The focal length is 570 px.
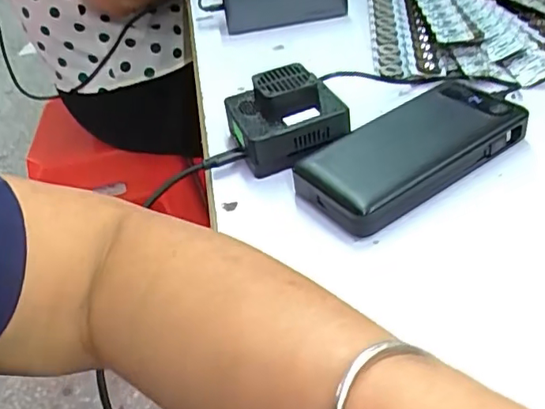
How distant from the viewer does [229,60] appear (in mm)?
709

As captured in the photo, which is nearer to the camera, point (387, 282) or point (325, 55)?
point (387, 282)

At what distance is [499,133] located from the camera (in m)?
0.383

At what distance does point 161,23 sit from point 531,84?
0.584m

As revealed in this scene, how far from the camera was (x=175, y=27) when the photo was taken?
0.883m

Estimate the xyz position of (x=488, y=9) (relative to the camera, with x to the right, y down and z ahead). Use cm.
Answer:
(21.5, -19.4, 56.9)

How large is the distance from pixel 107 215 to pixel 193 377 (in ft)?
0.263

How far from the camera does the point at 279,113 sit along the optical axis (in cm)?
41.6

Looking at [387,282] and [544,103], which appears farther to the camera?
[544,103]

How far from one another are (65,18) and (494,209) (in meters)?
0.626

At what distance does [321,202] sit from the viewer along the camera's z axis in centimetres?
36.8

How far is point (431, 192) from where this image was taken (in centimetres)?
36.8

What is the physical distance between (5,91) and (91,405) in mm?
1445

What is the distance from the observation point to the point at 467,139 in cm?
37.7

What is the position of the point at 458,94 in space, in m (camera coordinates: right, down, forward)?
(0.138, -0.082, 0.423)

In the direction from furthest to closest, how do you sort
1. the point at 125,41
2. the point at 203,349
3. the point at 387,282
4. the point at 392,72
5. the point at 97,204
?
the point at 125,41 → the point at 392,72 → the point at 387,282 → the point at 97,204 → the point at 203,349

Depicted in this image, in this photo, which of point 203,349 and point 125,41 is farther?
point 125,41

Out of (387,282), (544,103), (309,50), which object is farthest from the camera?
(309,50)

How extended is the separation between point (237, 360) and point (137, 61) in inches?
27.65

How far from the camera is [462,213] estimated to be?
1.191ft

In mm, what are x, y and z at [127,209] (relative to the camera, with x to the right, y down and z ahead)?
(-63, 2, 250)

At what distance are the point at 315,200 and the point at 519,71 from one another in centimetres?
23.5

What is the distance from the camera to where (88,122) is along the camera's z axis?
91.4 centimetres
